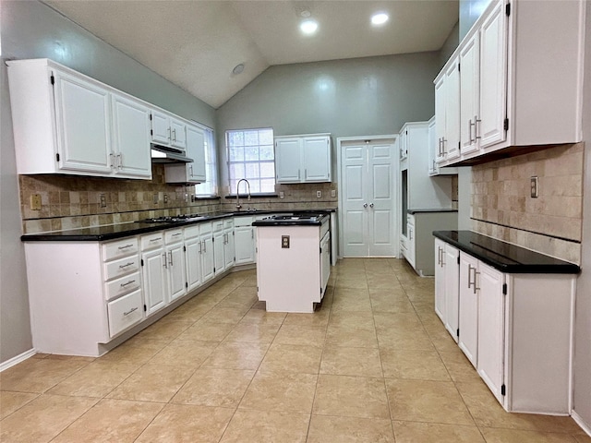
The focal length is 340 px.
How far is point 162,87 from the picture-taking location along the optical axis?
4.48 m

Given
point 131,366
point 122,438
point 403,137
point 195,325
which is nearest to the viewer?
point 122,438

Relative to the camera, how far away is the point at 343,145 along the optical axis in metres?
6.04

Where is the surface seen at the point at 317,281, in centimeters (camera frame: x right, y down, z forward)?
(22, 60, 338)

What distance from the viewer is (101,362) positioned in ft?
8.11

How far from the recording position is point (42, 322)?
8.55 feet

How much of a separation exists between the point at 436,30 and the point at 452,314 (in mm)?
4385

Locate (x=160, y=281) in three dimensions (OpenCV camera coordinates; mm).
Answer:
(-1301, 573, 3236)

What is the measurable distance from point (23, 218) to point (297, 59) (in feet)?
15.8

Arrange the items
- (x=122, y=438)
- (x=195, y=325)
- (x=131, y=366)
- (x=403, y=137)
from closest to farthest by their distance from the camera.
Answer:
(x=122, y=438) < (x=131, y=366) < (x=195, y=325) < (x=403, y=137)

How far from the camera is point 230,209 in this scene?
6371mm

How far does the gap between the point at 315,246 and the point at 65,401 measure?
87.9 inches

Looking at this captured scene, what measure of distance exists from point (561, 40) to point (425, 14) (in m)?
3.49

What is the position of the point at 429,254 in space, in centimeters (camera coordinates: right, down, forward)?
(183, 45, 459)

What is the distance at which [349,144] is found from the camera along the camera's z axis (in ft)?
19.8

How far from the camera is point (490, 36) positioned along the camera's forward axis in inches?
75.9

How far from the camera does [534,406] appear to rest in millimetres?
1750

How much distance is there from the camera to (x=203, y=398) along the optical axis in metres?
1.99

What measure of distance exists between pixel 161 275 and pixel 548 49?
3308 millimetres

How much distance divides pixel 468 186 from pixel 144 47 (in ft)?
12.4

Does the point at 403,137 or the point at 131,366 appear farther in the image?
the point at 403,137

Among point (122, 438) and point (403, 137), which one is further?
point (403, 137)
